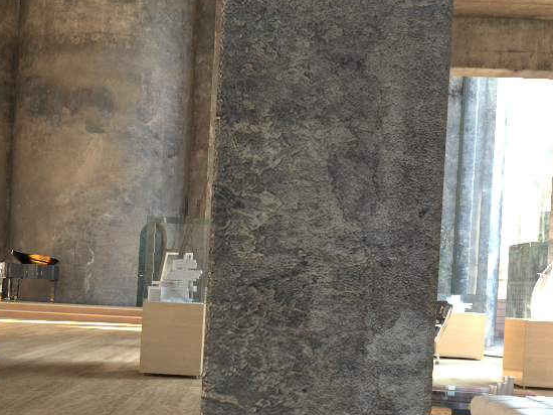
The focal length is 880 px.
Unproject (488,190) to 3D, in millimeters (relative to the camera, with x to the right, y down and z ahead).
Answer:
(6544, -465, 28377)

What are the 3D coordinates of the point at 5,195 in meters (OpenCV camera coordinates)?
(-7.58, -0.34, 24.39)

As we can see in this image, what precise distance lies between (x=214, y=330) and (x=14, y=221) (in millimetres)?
23222

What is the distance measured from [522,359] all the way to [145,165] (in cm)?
1545

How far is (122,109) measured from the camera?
23187mm

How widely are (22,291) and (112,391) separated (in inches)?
674

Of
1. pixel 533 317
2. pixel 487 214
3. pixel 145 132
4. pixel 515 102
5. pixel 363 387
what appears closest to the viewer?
pixel 363 387

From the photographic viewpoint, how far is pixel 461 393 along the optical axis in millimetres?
6508

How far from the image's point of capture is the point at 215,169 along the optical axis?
1.74 meters

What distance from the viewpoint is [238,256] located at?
172 centimetres

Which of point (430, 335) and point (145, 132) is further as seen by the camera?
point (145, 132)

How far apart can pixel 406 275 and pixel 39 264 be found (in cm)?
2128

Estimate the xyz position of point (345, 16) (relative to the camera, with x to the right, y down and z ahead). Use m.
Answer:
(0.13, -0.36, 1.78)

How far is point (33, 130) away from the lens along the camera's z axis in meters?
23.5

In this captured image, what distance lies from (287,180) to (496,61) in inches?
330

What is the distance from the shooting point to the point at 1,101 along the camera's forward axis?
79.8 ft

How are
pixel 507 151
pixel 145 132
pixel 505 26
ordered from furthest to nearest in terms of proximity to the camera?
pixel 507 151
pixel 145 132
pixel 505 26

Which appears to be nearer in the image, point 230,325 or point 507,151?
point 230,325

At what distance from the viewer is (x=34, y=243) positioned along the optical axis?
23.0 metres

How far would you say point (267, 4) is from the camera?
1.77m

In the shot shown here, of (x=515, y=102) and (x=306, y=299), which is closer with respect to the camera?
(x=306, y=299)

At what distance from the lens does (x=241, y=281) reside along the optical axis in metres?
1.72

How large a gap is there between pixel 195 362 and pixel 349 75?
22.6 ft
